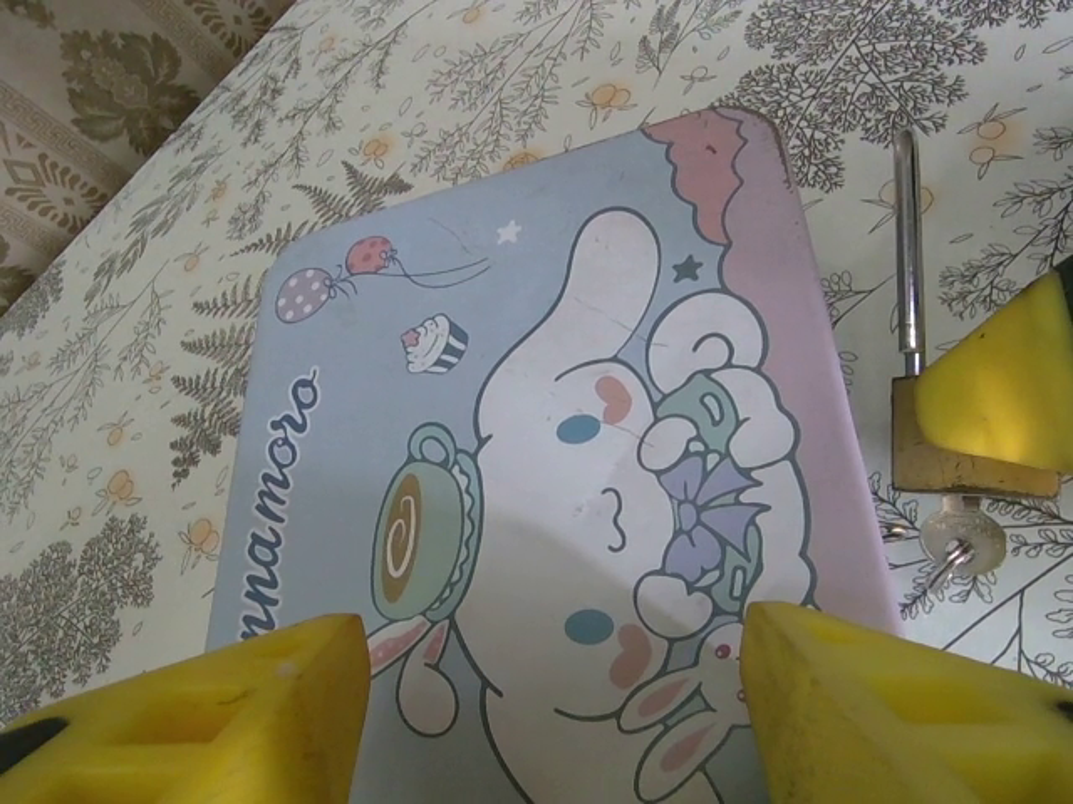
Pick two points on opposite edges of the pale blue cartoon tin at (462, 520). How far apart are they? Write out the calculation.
True span: about 12.1 cm
Edges: (216, 579), (853, 428)
Span in the image = sqrt((853 - 216)^2 + (579 - 428)^2) = 655 px
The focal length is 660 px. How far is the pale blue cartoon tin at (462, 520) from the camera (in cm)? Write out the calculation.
Depth = focal length * true span / span in the image = 660 * 12.1 / 655 = 12.2 cm
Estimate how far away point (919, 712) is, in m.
0.072
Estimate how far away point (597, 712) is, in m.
0.098
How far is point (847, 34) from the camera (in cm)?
22.0
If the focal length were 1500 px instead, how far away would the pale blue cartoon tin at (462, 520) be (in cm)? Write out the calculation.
Depth = focal length * true span / span in the image = 1500 * 12.1 / 655 = 27.7 cm
